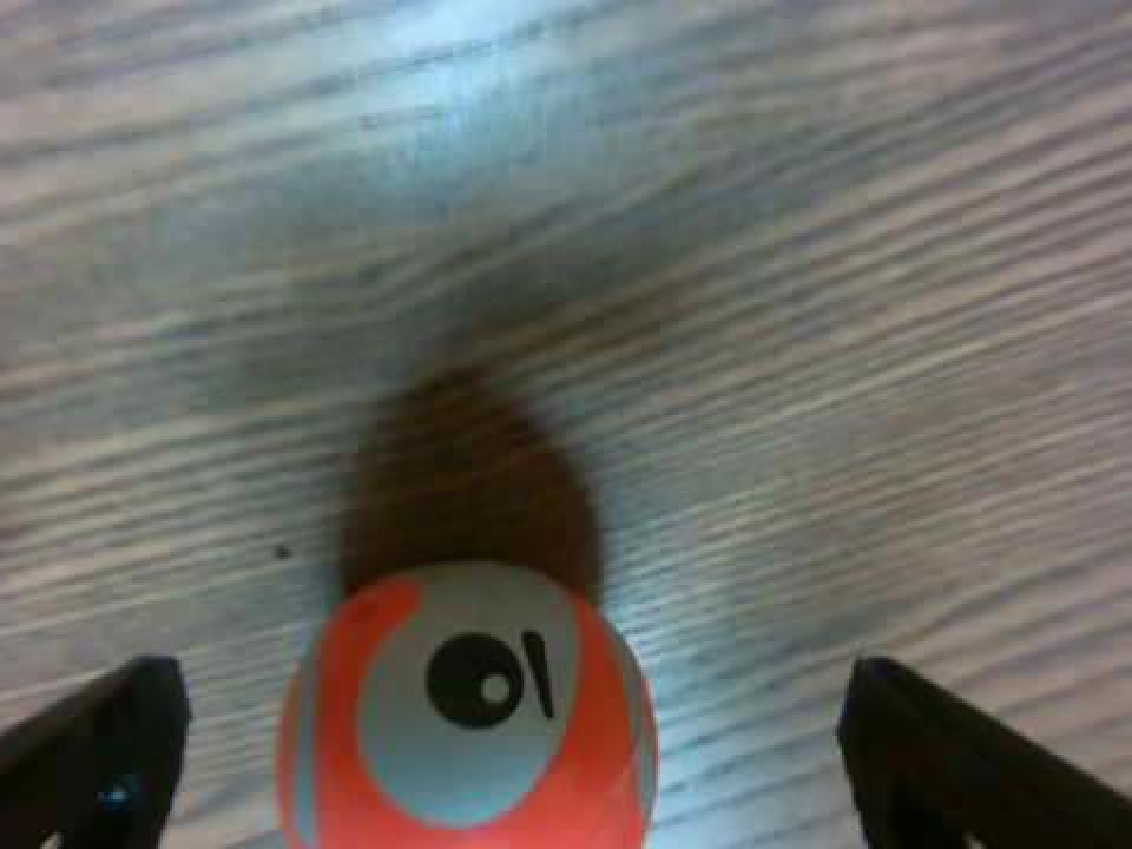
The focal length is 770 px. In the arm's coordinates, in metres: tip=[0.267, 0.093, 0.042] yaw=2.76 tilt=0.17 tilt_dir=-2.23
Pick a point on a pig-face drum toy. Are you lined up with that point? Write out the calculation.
Pig-face drum toy: pixel (470, 727)
Going straight down, the gripper lands at: (500, 690)
Gap right in the picture: about -0.004 m
Gap up in the picture: about -0.004 m
Picture right, in the arm's axes = (cos(yaw), sin(yaw)) = (cos(2.76), sin(2.76)) = (-0.928, 0.372)
Picture up, in the arm's axes = (-sin(yaw), cos(yaw)) = (-0.372, -0.928)
Move = gap right * picture right + gap up * picture up = -0.004 * (-0.928, 0.372) + (-0.004) * (-0.372, -0.928) = (0.005, 0.002) m
New position = tip + move = (0.267, 0.093) + (0.005, 0.002) = (0.272, 0.095) m
Distance to move = sqrt(0.005^2 + 0.002^2) = 0.005 m
Lined up (within 0.02 m)? 0.005 < 0.02, so yes
